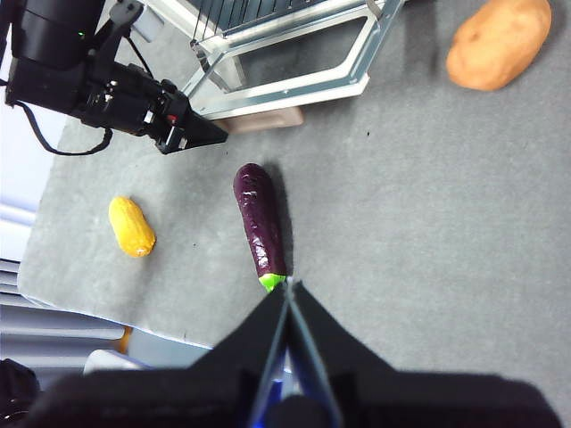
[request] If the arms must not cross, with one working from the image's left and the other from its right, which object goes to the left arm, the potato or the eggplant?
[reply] The eggplant.
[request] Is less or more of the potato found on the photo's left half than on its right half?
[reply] Less.
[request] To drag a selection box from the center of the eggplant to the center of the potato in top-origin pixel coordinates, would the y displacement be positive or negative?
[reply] Negative.
